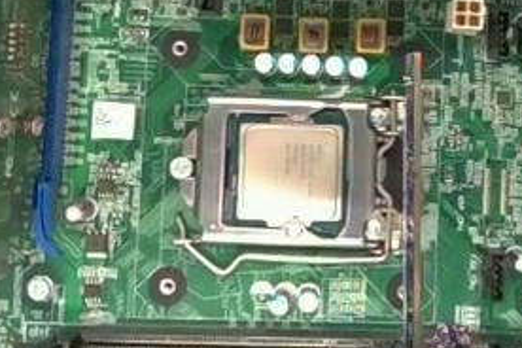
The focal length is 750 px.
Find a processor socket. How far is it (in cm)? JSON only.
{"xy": [290, 171], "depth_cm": 23.6}
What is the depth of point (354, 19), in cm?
24.4
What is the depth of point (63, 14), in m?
0.231
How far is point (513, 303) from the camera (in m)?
0.244
